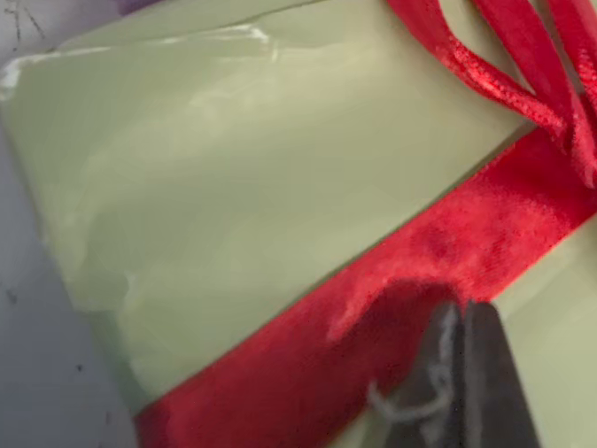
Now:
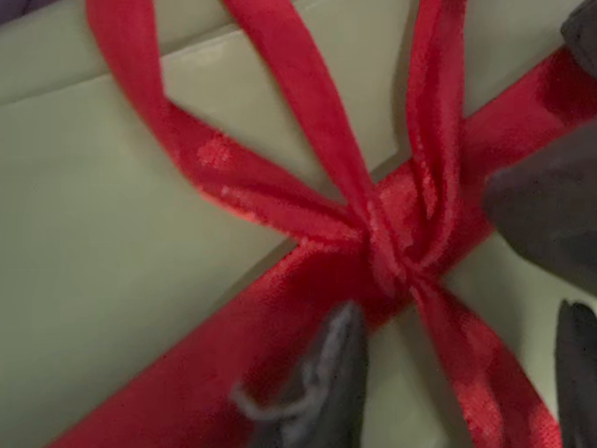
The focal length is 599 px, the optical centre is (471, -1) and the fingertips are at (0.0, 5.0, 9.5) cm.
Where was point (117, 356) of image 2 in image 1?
[388, 206]
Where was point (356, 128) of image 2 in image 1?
[555, 46]
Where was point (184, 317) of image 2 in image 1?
[430, 188]
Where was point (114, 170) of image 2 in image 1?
[372, 65]
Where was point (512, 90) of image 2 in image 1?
out of view
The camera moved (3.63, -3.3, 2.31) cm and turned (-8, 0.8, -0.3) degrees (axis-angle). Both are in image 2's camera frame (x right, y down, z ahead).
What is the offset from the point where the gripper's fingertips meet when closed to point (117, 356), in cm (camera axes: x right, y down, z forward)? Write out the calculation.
Same point in image 1: (388, 206)
Lens distortion: small
With the camera's turn undone = (388, 206) rotated by (8, -0.8, 0.3) degrees = (382, 116)
Disparity in x = 382 - 117 = 265 px
Pixels from centre = 382 - 471 = -89 px
Depth = (focal length · move right - pixels from centre · move ahead) / disparity = (599 · 3.63 - (-89) · 2.31) / 265 = (2174.37 - (-205.59)) / 265 = 2379.96 / 265 = 9.0 cm
Right of the camera ≈ -5.3 cm
Down from the camera ≈ 5.0 cm
Offset = (right, down, depth) - fingertips = (-5.3, 5.0, 9.0) - (0.0, 5.0, 9.5) = (-5.3, 0.0, -0.5) cm
Would the fingertips close on that exact spot? no
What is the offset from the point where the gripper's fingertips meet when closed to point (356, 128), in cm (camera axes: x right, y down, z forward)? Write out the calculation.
Same point in image 1: (555, 46)
Lens distortion: small
With the camera's turn undone = (555, 46) rotated by (8, -0.8, 0.3) degrees = (546, -37)
Disparity in x = 546 - 356 = 190 px
Pixels from centre = 546 - 471 = 75 px
Depth = (focal length · move right - pixels from centre · move ahead) / disparity = (599 · 3.63 - 75 · 2.31) / 190 = (2174.37 - 173.25) / 190 = 2001.12 / 190 = 10.5 cm
Right of the camera ≈ -2.0 cm
Down from the camera ≈ 2.1 cm
Offset = (right, down, depth) - fingertips = (-2.0, 2.1, 10.5) - (0.0, 5.0, 9.5) = (-2.0, -2.9, 1.0) cm
Would the fingertips close on that exact spot? no
